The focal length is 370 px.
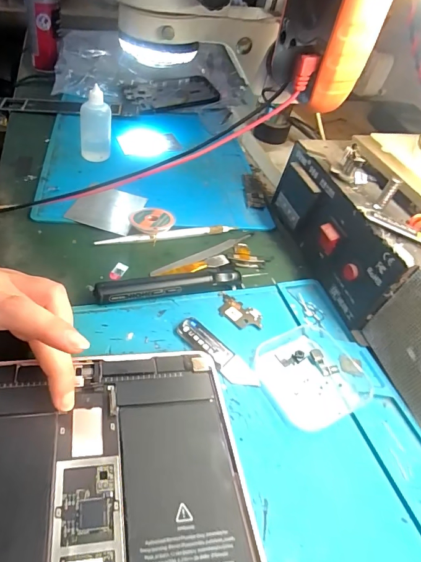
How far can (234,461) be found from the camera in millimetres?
237

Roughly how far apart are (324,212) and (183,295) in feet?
0.455

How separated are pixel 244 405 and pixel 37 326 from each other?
0.483 feet

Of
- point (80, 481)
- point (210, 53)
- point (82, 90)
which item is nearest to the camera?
point (80, 481)

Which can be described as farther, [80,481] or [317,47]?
[317,47]

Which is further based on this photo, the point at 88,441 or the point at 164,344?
the point at 164,344

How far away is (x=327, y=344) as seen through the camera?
1.017 ft

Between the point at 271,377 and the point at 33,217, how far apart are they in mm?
254

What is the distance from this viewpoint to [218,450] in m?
0.235

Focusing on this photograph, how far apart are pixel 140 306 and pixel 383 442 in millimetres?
184

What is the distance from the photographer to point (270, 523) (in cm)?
22.3

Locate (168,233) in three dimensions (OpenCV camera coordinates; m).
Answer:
(-0.045, -0.048, 0.354)

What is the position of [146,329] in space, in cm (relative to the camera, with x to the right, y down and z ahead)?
(-5.2, 3.5, 28.3)

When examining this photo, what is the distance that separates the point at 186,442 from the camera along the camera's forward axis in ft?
0.761

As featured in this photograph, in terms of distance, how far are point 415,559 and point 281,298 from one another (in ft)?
0.570

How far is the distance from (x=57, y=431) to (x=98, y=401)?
29 mm

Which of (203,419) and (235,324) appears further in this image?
(235,324)

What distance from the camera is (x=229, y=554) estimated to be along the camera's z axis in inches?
8.01

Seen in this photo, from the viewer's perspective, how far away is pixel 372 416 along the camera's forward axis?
27.7 cm

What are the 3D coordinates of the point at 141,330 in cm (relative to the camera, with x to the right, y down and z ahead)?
(-5.6, 3.6, 28.1)

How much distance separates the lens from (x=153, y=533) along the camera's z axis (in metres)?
0.200

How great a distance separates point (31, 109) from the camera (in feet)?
1.525

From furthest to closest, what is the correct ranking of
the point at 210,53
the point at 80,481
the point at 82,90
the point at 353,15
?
the point at 210,53 > the point at 82,90 > the point at 353,15 > the point at 80,481
